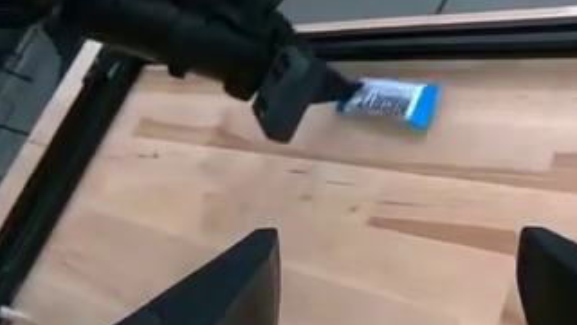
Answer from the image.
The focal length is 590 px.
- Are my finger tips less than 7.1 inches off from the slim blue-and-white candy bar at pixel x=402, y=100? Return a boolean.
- false
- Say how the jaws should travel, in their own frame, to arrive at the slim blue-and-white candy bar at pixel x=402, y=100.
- right by 1.0 inches, down by 2.4 inches and forward by 12.7 inches
